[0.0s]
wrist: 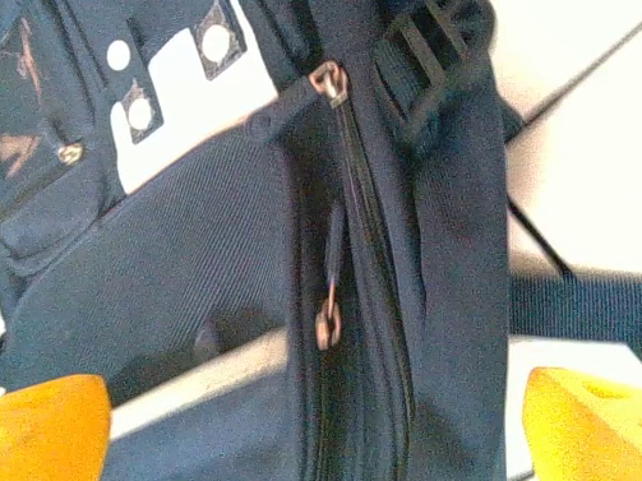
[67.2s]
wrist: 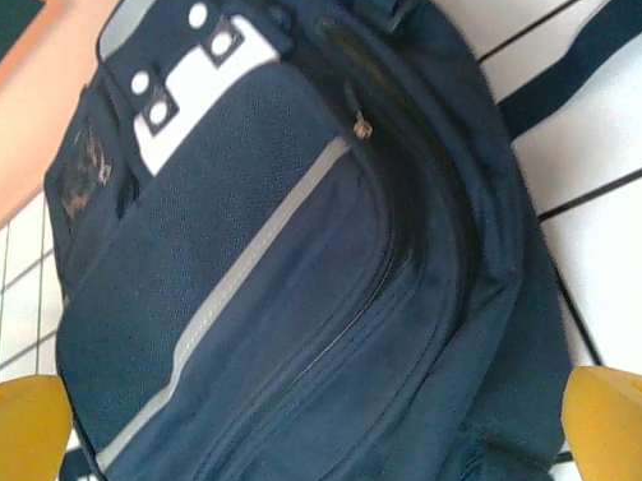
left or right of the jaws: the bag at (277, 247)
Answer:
Hmm, left.
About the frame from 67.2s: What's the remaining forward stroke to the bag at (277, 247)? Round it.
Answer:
The bag at (277, 247) is 12 cm ahead.
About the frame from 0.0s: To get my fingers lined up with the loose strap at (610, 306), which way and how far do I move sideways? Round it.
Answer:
10 cm to the right, roughly.
